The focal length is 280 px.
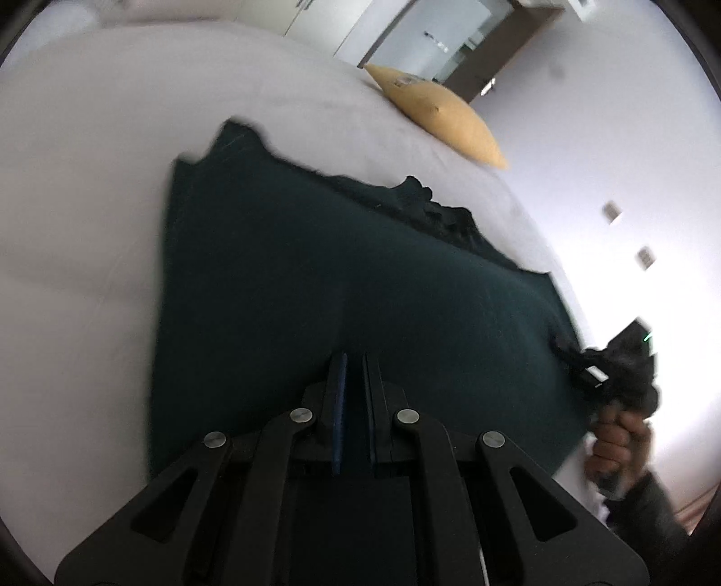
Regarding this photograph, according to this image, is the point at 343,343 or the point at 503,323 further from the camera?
the point at 503,323

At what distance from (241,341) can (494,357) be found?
17.4 centimetres

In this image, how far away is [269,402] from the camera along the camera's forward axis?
10.3 centimetres

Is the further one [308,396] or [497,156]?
[497,156]

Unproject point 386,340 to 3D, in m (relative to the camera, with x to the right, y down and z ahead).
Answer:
(0.017, 0.026, 0.146)

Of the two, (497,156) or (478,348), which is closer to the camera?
(478,348)

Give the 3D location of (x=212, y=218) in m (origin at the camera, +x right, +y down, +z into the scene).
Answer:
(-0.075, -0.039, 0.129)

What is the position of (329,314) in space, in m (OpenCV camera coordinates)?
(-0.012, 0.011, 0.136)

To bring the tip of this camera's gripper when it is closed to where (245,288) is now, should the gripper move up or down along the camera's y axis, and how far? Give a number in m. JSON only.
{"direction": "up", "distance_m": 0.036}

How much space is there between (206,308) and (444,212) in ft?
0.841

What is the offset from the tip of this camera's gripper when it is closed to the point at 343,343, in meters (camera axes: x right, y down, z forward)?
(-0.005, -0.010, 0.002)

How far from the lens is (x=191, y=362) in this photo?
0.312ft

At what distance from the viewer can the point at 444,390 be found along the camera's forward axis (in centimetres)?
14.9

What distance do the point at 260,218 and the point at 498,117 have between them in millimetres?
2225

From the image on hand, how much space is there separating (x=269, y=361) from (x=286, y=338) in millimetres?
14

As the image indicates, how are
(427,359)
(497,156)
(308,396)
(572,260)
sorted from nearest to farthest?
(308,396) < (427,359) < (497,156) < (572,260)

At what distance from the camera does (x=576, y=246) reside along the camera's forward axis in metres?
1.208

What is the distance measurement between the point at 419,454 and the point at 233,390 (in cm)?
7.4

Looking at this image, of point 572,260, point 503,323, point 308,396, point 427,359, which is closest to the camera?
point 308,396

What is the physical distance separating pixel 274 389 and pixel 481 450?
0.082 m

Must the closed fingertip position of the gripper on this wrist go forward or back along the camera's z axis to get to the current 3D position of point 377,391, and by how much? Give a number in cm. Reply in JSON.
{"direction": "back", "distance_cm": 3.2}

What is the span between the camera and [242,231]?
13.4cm

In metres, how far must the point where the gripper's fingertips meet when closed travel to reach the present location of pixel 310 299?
0.038

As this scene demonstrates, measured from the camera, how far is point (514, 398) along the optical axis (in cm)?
17.9

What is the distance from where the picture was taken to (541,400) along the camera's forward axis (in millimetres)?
197

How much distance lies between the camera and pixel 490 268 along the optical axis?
26.1 cm

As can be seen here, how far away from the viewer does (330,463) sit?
68mm
